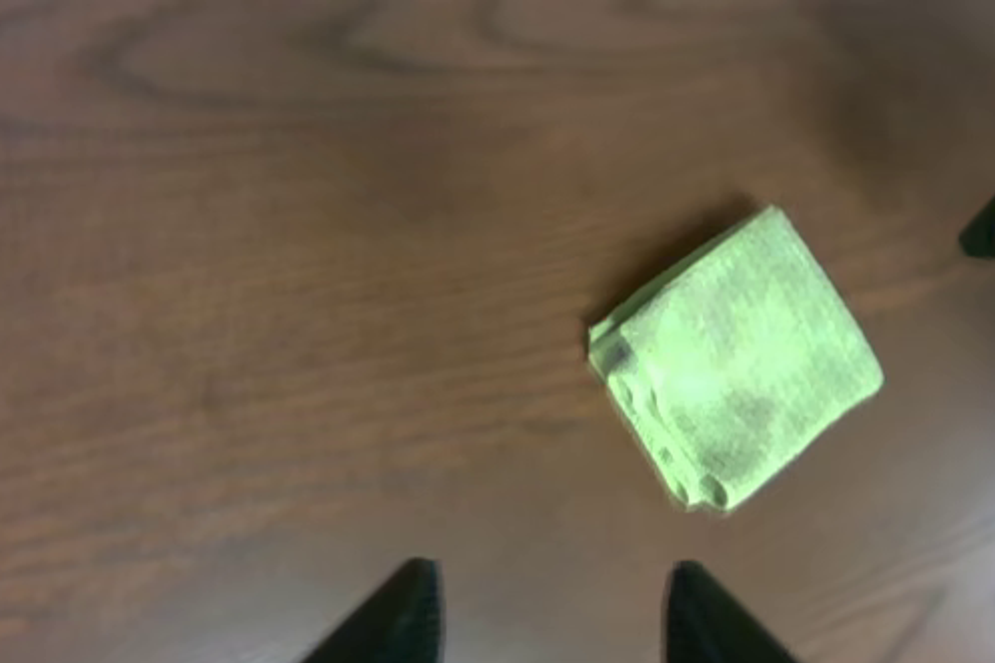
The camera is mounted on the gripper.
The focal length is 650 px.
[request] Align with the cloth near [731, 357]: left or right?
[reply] Right.
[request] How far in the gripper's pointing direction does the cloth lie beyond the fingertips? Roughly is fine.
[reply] 26 centimeters.
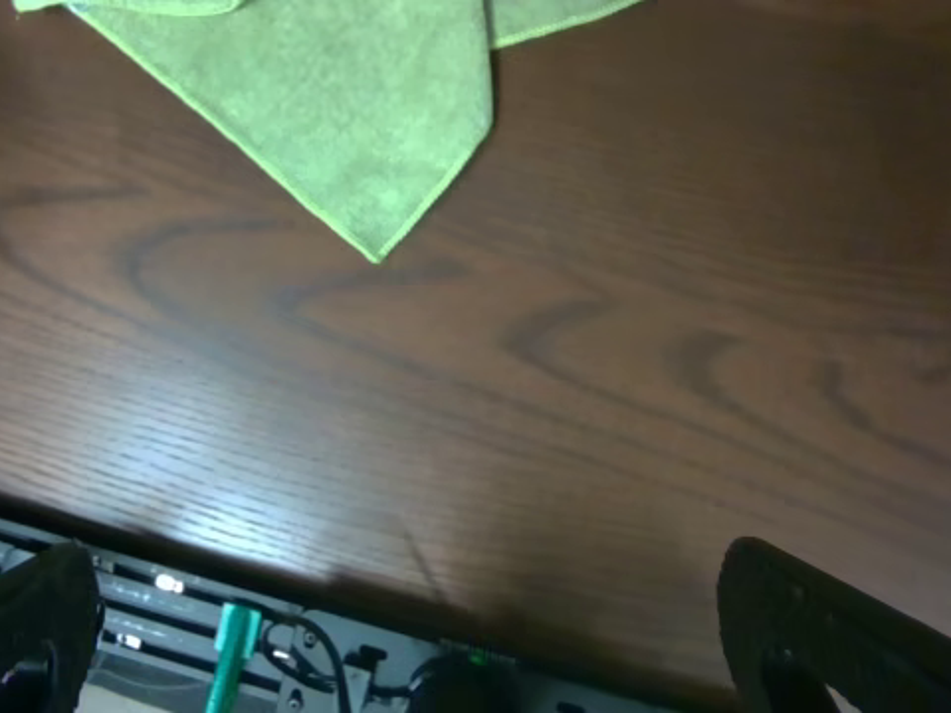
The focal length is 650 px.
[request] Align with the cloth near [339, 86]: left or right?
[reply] Left.
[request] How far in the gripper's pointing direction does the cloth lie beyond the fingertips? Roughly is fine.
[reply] 32 centimeters.
